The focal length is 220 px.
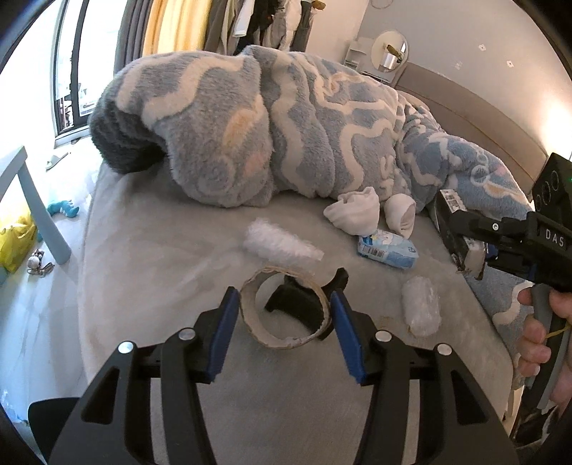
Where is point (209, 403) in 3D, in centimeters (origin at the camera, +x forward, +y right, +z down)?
(9.5, -4.3, 9.6)

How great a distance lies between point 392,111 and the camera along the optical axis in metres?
0.305

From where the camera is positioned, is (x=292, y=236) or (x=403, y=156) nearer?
(x=292, y=236)

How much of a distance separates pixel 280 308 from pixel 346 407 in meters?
0.086

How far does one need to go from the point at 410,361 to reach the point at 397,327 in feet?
0.415

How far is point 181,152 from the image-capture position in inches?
5.64

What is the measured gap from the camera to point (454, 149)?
0.834ft

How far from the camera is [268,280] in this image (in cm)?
17.6

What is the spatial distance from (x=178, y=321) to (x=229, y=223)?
114mm

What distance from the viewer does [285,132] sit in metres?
0.208

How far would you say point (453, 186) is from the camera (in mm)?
285

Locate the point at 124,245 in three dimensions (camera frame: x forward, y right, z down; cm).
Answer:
(15.8, -14.3, 0.7)

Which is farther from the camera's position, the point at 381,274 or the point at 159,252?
the point at 381,274

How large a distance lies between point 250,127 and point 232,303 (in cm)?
13.9

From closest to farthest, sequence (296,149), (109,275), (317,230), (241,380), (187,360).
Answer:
(187,360), (241,380), (109,275), (296,149), (317,230)

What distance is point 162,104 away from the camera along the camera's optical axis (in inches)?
4.63

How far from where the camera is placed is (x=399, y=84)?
4.561ft

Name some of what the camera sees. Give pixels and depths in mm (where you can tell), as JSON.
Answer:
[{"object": "fleecy blue blanket", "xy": [250, 125], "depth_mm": 164}, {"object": "brown cardboard tape ring", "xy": [275, 344]}, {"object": "light blue tissue packet", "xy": [388, 250], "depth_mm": 228}, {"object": "grey bed", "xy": [150, 258], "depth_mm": 158}, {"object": "white plastic wad", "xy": [282, 245], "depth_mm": 175}]
